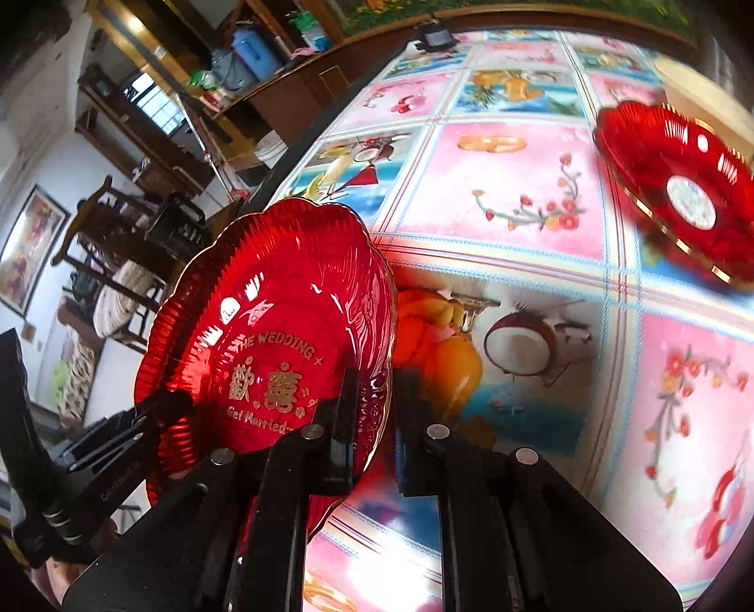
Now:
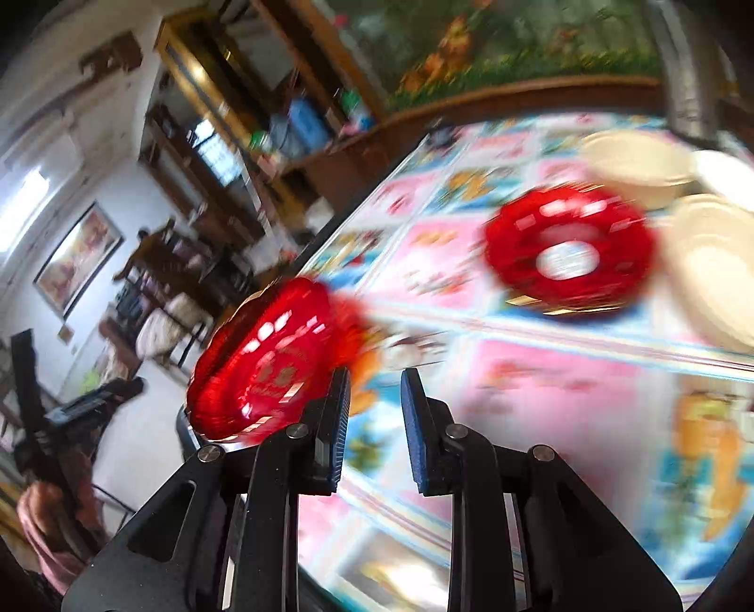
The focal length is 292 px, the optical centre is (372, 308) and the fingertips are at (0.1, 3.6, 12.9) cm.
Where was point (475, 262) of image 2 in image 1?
[577, 183]
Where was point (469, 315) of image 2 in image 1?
[611, 271]
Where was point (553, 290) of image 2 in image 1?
[698, 243]
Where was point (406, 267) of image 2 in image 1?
[464, 183]
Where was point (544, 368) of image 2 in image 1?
[718, 361]
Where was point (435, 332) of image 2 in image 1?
[564, 302]
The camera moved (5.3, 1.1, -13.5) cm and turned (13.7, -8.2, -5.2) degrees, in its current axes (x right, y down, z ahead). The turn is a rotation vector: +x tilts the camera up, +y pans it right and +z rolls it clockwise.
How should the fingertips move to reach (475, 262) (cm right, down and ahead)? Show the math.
Match in image 1: (577, 183)
Lens distortion: too large to triangulate
Estimated depth: about 26.0 cm
Right of the camera: about 9.6 cm
Down from the camera: about -4.3 cm
Offset = (right, down, depth) - fingertips = (9.6, -4.3, 26.0) - (0.1, 3.6, 12.9) = (9.5, -7.9, 13.1) cm
Between the fingers? no
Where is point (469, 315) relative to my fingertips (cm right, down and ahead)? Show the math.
Match in image 1: (611, 271)
Lens distortion: too large to triangulate
Estimated depth: about 22.3 cm
Right of the camera: about 7.7 cm
Down from the camera: about 0.6 cm
Offset = (right, down, depth) - fingertips = (7.7, 0.6, 22.3) - (0.1, 3.6, 12.9) = (7.6, -3.0, 9.4) cm
Between the fingers? no
